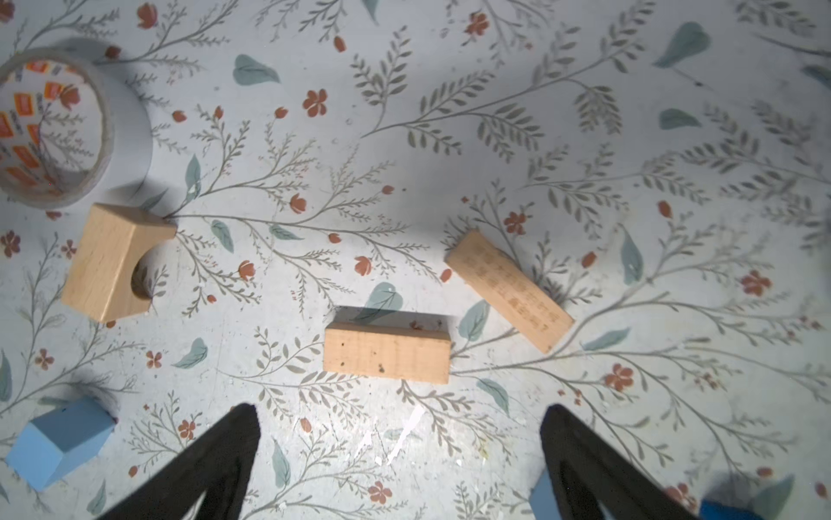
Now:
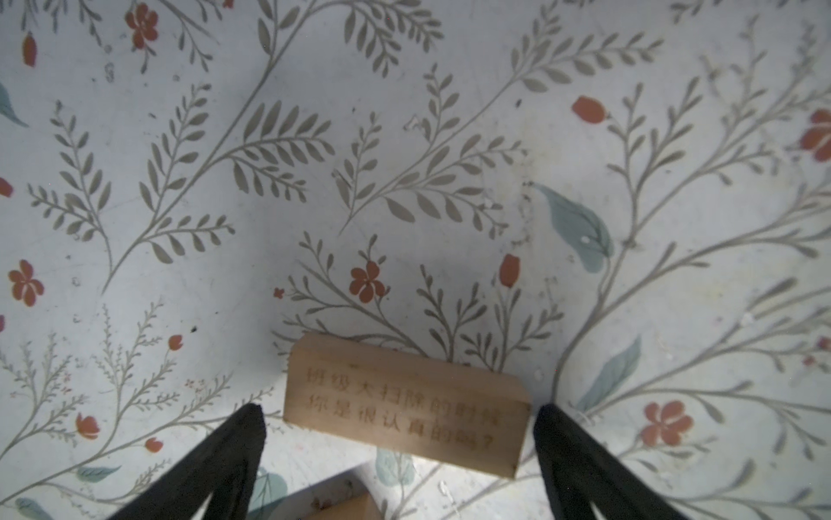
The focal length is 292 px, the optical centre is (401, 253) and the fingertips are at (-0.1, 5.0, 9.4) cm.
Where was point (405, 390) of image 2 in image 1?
[519, 281]
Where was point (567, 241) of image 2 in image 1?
[622, 262]
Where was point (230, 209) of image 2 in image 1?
[465, 141]
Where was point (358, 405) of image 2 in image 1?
[490, 275]
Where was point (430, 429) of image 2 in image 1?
[520, 306]
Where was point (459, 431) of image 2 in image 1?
[533, 316]
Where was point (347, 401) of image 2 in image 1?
[486, 270]
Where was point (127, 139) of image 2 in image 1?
[431, 70]
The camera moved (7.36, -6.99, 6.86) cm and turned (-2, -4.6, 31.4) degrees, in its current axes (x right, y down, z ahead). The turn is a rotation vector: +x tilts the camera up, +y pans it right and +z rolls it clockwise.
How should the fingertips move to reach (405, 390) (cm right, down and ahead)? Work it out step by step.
In image 1: (519, 281)
Lens distortion: small
With the camera's turn undone = (519, 281) rotated by (2, 4.6, -31.4) degrees = (541, 198)
Shift in y = 198 - 390 = -192 px
Pixels from centre = 198 - 253 = -55 px
Depth = (focal length * move down - pixels from centre * move ahead) / shift = (292 * (-6.99) - (-55) * 6.86) / (-192) = (-2041.08 - (-377.3)) / (-192) = -1663.78 / (-192) = 8.7 cm
Right of the camera: about 0.1 cm
Down from the camera: about 3.8 cm
From the fingertips = (right, down, depth) - fingertips = (0.1, 3.8, 8.7) - (-0.1, 5.0, 9.4) = (0.2, -1.2, -0.7) cm
Between the fingers? maybe
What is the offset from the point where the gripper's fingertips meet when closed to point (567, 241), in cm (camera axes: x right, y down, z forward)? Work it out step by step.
In image 1: (622, 262)
Lens distortion: small
With the camera's turn undone = (622, 262) rotated by (2, 4.6, -31.4) degrees = (629, 121)
Shift in y = 121 - 241 = -120 px
Pixels from centre = 121 - 253 = -132 px
Depth = (focal length * move down - pixels from centre * move ahead) / shift = (292 * (-6.99) - (-132) * 6.86) / (-120) = (-2041.08 - (-905.52)) / (-120) = -1135.56 / (-120) = 9.5 cm
Right of the camera = (x - centre x) * depth / focal length = (567 - 401) * 9.5 / 292 = 5.4 cm
Down from the camera = (y - centre y) * depth / focal length = (241 - 253) * 9.5 / 292 = -0.4 cm
From the fingertips = (right, down, depth) - fingertips = (5.4, -0.4, 9.5) - (-0.1, 5.0, 9.4) = (5.5, -5.4, 0.1) cm
Between the fingers? no
